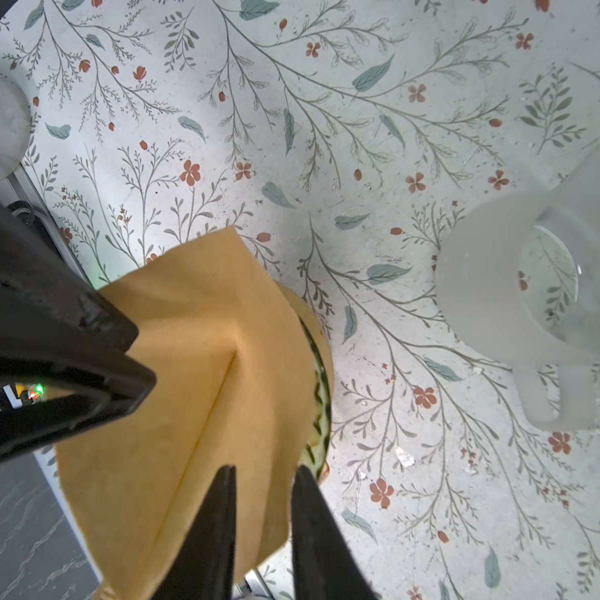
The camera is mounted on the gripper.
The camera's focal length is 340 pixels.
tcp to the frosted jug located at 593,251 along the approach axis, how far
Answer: 15.0 cm
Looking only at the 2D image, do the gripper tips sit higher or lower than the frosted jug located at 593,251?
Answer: lower
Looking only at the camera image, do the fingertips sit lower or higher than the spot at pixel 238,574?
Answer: higher
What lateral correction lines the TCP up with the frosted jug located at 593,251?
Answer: right: 22.4 cm
